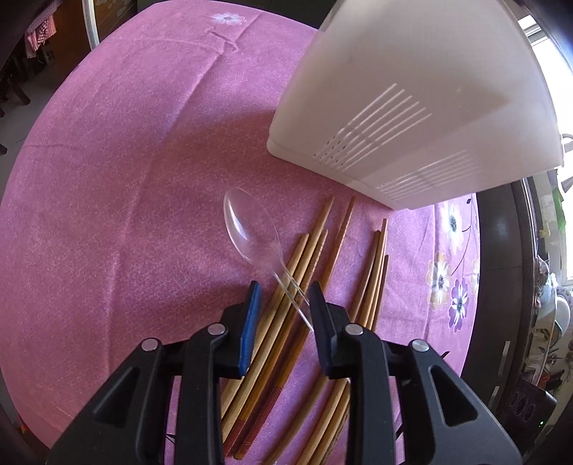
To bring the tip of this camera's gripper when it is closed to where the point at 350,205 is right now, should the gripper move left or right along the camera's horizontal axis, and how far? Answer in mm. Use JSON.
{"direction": "right", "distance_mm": 50}

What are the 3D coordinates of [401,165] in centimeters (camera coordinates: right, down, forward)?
(6.9, -4.1, 11.3)

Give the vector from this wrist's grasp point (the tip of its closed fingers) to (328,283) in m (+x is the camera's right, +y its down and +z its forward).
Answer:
(0.030, -0.002, 0.013)

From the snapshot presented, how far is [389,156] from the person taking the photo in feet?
0.358

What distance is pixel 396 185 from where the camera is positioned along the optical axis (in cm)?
13.5

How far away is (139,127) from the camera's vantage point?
0.115 meters

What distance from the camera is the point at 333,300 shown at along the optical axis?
14.6cm

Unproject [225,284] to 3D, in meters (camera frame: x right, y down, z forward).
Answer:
(-0.034, 0.029, 0.123)

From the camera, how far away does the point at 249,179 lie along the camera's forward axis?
13.8 cm

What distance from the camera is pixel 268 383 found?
120mm

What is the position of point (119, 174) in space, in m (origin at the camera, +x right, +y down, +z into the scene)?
(-0.105, -0.039, 0.108)

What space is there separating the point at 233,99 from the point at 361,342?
6.88 inches

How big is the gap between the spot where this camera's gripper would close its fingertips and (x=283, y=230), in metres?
0.039

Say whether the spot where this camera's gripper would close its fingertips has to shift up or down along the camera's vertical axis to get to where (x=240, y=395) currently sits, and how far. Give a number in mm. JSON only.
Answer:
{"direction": "down", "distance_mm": 68}

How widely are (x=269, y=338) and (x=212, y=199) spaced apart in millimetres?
92

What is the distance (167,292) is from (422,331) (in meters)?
0.228

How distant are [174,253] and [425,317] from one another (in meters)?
0.230

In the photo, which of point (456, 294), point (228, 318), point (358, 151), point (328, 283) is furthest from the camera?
point (456, 294)

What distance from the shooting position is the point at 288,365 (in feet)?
0.412

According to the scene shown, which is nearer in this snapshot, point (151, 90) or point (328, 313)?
point (328, 313)

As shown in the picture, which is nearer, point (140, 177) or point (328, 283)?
point (140, 177)

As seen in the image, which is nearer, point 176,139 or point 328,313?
point 328,313

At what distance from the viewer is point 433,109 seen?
0.215ft

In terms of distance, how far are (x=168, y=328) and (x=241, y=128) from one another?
0.139 metres

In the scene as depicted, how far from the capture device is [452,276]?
8.22 inches

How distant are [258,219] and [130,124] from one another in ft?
0.385

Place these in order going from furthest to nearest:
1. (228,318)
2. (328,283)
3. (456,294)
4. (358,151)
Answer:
(456,294), (328,283), (358,151), (228,318)
